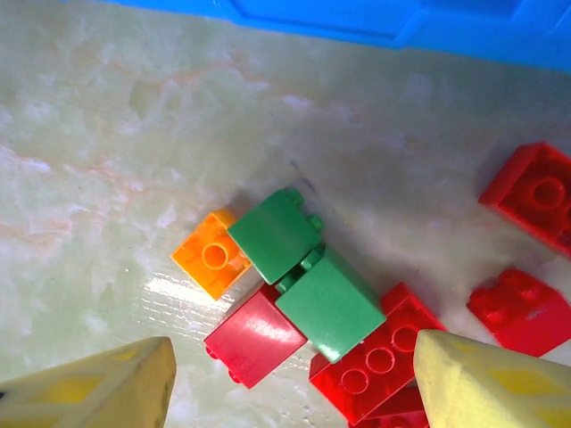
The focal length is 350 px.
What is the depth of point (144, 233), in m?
0.193
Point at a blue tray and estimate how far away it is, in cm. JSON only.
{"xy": [520, 31], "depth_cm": 11.2}
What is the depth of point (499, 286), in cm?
16.2
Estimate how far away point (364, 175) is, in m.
0.174
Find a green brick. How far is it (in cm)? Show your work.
Position in the image: (277, 235)
Edges: (248, 258), (303, 214)
Apparent span = √((303 - 248)² + (258 - 214)²) = 70 px
Actual span ≈ 3.3 cm
Depth = focal length · actual span / apparent span = 350 · 3.3 / 70 = 16.5 cm
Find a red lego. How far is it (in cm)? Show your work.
Position in the image: (522, 311)
Edges: (496, 338), (551, 288)
Apparent span = √((551 - 496)² + (338 - 288)²) = 74 px
Actual span ≈ 3.0 cm
Depth = focal length · actual span / apparent span = 350 · 3.0 / 74 = 14.2 cm
